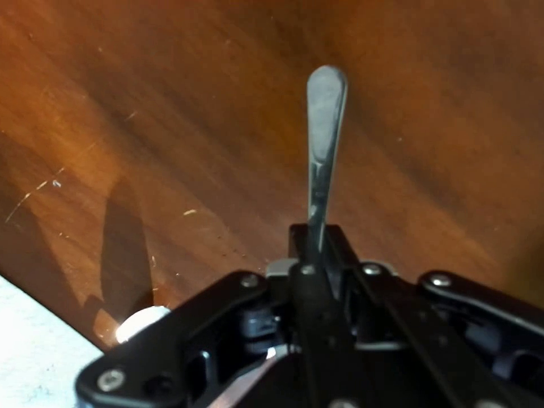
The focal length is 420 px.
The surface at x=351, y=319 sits 132 mm from the camera.
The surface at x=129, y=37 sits 199 mm from the camera.
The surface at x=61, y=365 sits 271 mm from the camera.
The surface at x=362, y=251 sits 249 mm from the camera.
